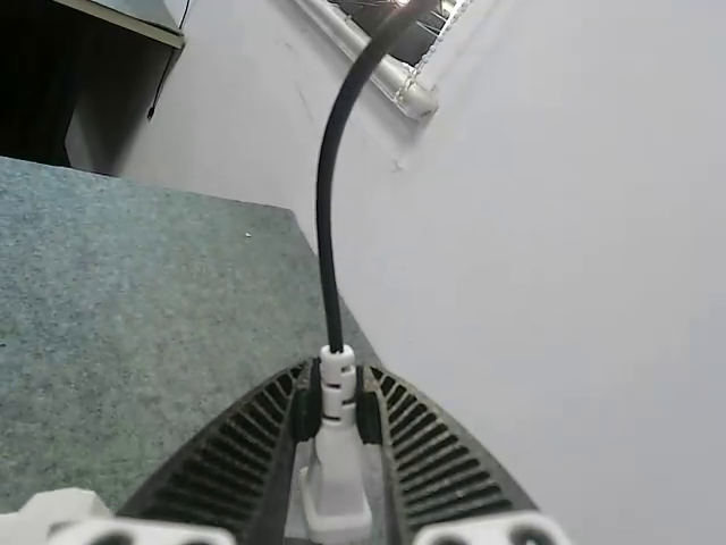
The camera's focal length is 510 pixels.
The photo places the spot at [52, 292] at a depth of 17 inches.
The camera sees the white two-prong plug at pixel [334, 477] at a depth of 5 inches.
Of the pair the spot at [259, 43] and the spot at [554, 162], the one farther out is the spot at [259, 43].
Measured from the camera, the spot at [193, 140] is 36 inches away.
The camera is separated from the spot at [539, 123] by 20 inches.
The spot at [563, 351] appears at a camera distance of 19 inches.
